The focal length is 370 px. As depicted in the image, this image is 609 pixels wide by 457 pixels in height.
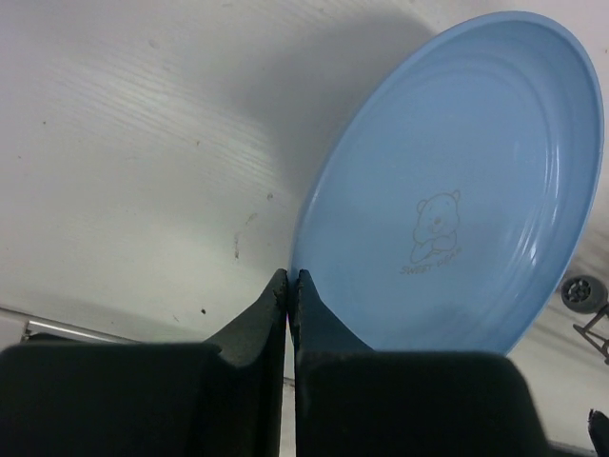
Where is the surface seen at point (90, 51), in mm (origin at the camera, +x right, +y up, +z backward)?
(-123, 101, -206)

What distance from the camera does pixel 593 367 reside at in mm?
441

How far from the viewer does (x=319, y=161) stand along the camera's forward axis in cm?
25.8

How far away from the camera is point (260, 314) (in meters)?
0.095

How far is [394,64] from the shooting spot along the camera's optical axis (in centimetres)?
23.4

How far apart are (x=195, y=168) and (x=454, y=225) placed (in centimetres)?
16.6

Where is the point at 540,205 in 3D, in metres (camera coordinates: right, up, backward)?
(0.130, 0.015, -0.208)

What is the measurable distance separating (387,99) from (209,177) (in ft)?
0.492

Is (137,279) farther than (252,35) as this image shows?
Yes

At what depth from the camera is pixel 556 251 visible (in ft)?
0.723

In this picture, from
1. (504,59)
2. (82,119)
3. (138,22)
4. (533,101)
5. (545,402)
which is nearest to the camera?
(504,59)

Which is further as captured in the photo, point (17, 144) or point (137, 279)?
point (137, 279)

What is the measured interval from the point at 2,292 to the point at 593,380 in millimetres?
623

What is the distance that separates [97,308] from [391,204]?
0.253m

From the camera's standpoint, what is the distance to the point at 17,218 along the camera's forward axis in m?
0.247

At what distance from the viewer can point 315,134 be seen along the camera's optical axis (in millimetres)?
248

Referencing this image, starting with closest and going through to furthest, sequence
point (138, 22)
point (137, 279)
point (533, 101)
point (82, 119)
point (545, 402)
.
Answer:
point (533, 101), point (138, 22), point (82, 119), point (137, 279), point (545, 402)

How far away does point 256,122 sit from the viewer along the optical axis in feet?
0.783

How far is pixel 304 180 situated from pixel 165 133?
96mm

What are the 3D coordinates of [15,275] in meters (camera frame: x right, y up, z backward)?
(-0.215, -0.032, -0.267)

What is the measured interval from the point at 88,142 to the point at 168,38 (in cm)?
8.2

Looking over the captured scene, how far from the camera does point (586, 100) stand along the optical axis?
0.576 ft

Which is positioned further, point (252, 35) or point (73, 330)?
point (73, 330)
